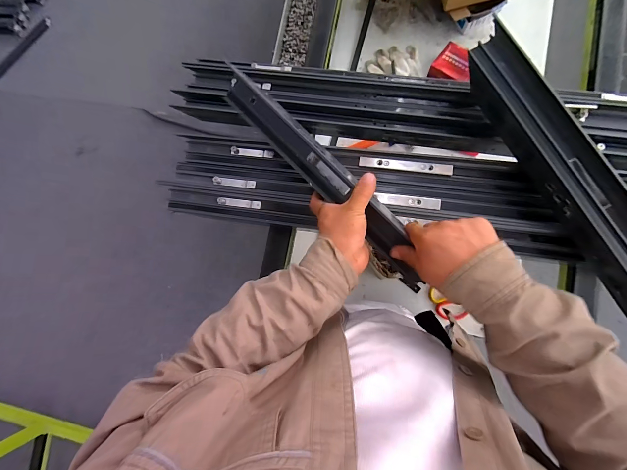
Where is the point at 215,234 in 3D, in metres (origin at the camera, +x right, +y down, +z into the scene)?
(-0.513, -0.001, 1.484)

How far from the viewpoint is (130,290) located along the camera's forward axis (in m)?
2.039

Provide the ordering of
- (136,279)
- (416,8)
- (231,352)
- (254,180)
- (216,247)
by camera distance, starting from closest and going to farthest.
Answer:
1. (231,352)
2. (254,180)
3. (416,8)
4. (216,247)
5. (136,279)

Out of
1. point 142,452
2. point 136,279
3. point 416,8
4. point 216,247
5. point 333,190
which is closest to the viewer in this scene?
point 142,452

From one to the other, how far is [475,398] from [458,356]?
0.082m

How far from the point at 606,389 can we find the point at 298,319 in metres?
0.278

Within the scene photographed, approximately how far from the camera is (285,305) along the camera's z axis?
0.331m

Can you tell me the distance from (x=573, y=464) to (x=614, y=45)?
27.56 inches

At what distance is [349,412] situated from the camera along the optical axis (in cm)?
23.0

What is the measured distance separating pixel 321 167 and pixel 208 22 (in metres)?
2.276

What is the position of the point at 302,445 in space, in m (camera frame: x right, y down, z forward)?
(-0.008, 0.148, 0.199)

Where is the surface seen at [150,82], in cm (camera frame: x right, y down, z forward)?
(-92.4, -86.2, 161.2)

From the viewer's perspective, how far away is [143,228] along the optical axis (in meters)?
2.060

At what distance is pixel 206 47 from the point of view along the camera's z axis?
211.6 centimetres

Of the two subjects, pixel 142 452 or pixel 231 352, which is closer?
pixel 142 452

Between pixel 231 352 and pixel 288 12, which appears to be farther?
pixel 288 12

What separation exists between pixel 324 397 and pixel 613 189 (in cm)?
47.2

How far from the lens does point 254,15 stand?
6.842 feet

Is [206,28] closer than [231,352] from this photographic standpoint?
No

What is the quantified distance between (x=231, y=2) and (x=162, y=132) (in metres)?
1.108

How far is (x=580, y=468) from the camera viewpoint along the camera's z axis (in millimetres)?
239

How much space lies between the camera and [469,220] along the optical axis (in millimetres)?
333

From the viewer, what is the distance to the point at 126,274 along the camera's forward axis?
201.0 centimetres
